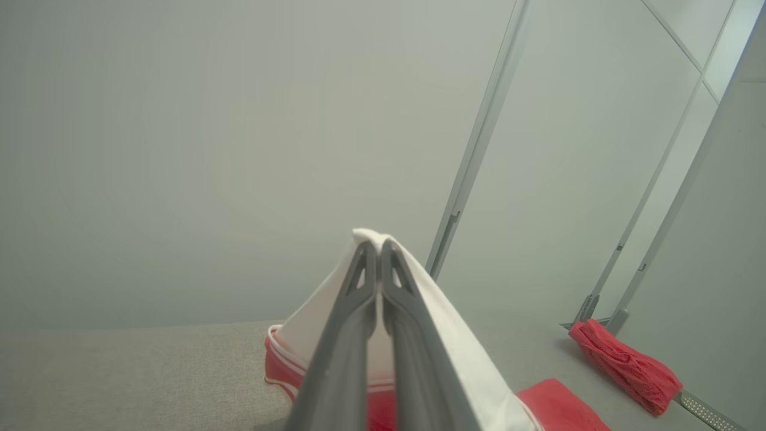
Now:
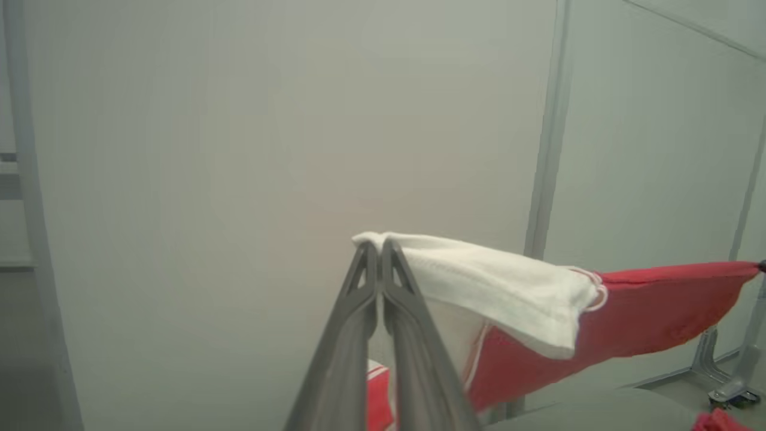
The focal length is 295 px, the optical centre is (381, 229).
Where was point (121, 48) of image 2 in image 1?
out of view
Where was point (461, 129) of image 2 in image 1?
out of view
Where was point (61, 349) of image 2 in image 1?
out of view
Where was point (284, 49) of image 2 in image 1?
out of view
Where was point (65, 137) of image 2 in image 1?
out of view
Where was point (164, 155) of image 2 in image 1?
out of view
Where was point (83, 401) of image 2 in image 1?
out of view
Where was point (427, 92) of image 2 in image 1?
out of view
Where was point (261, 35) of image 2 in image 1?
out of view
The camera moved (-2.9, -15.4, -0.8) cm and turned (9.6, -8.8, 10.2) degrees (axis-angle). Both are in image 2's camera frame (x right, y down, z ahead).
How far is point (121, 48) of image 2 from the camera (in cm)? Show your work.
Same point in image 1: out of view, so can't triangulate
Estimated depth ≈ 32.3 cm
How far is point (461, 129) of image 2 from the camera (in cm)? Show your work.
Same point in image 1: out of view, so can't triangulate
Estimated depth ≈ 44.8 cm
